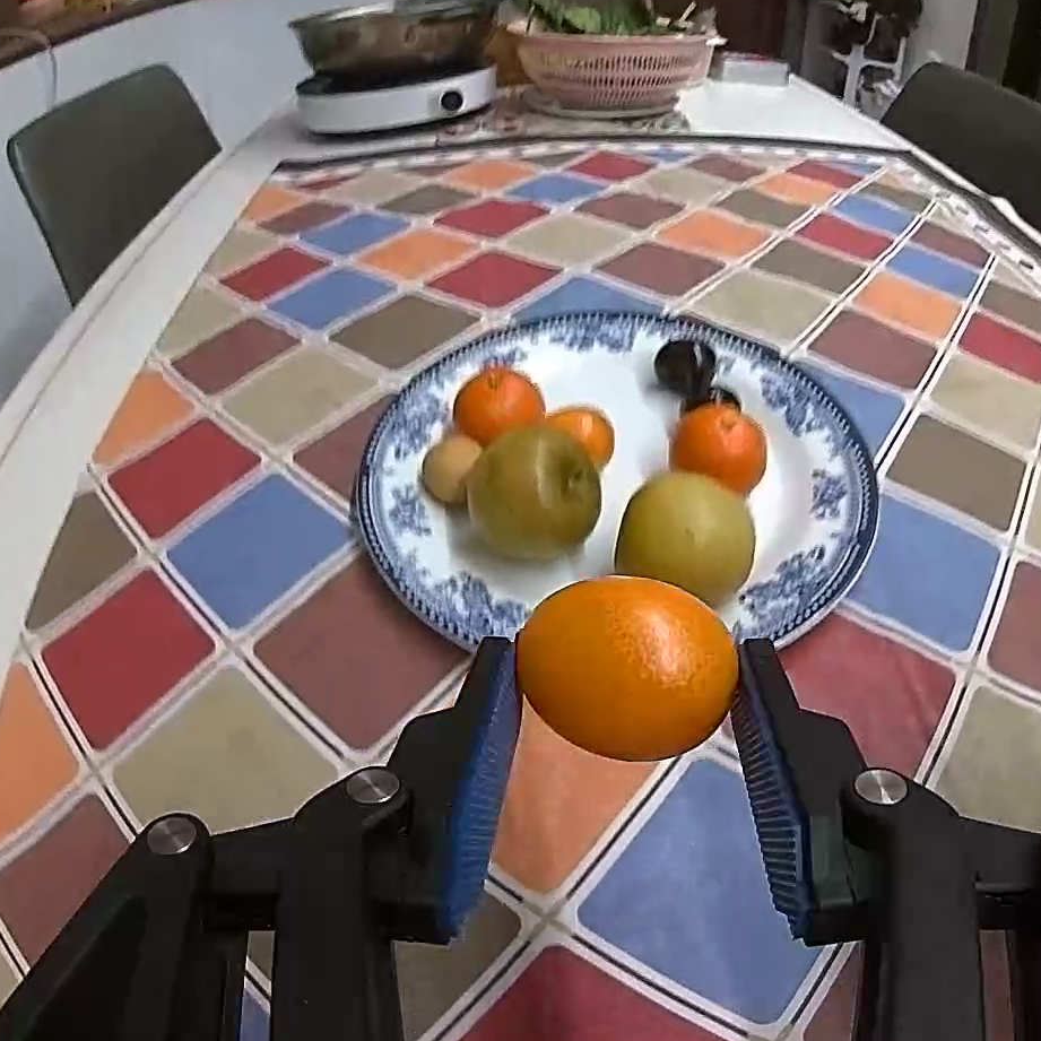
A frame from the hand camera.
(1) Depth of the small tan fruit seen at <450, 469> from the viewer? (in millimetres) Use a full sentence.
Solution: The small tan fruit seen at <450, 469> is at a depth of 269 mm.
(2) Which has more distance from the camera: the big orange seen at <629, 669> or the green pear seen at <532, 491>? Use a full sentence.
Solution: Out of the green pear seen at <532, 491> and the big orange seen at <629, 669>, the one further from the camera is the green pear.
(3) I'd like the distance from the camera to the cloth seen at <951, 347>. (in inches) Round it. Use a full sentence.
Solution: Relative to the camera, the cloth seen at <951, 347> sits at a depth of 16 in.
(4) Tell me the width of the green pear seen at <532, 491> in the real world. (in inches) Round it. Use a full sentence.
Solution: The green pear seen at <532, 491> has a width of 2 in.
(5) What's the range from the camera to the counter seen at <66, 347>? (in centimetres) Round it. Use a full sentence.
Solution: The z-distance from the camera to the counter seen at <66, 347> is 38 cm.
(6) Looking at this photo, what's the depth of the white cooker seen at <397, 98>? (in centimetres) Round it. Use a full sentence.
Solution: Relative to the camera, the white cooker seen at <397, 98> sits at a depth of 64 cm.
